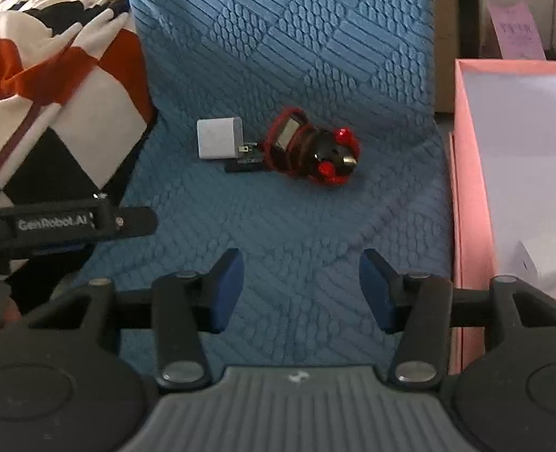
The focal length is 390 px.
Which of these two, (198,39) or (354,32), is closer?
(354,32)

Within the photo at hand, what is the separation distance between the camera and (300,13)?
0.374m

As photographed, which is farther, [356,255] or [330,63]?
[330,63]

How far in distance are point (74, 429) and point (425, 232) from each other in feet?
1.155

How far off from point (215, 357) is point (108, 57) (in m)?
0.395

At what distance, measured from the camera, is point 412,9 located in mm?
329

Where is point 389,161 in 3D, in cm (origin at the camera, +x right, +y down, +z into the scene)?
(12.5, -7.1, 42.3)

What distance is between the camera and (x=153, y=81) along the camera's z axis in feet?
1.563

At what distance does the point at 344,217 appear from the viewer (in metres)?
0.390

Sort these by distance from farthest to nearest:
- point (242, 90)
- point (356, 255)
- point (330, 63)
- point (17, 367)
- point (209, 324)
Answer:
point (242, 90) > point (330, 63) > point (356, 255) > point (209, 324) > point (17, 367)

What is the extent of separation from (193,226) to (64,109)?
0.205 m

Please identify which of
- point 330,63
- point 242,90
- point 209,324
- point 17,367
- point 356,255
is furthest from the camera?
point 242,90

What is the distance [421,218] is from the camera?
0.365m

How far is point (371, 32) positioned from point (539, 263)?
277 millimetres

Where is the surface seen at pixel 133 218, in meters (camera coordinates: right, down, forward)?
(-0.090, -0.003, 0.234)

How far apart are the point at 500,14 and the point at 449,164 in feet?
3.302

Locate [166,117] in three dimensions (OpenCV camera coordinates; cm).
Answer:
(-14.8, -13.9, 48.9)

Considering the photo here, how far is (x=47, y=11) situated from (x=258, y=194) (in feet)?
1.550

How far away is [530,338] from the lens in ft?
0.197

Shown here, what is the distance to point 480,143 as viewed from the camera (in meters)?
0.381

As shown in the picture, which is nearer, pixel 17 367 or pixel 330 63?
pixel 17 367

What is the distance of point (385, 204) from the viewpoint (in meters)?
0.385

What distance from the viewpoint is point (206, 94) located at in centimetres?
47.7
